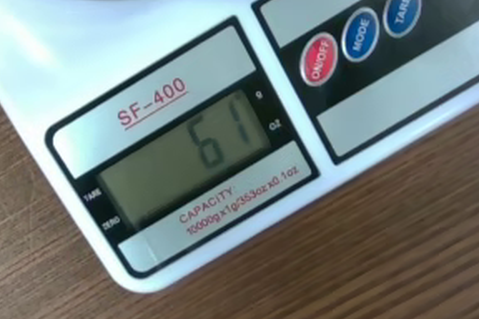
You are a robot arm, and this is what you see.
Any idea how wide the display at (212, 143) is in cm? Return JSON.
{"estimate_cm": 2.1}
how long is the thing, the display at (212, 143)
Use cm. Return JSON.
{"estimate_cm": 5.0}
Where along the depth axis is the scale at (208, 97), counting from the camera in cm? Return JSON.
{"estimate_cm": 16.2}
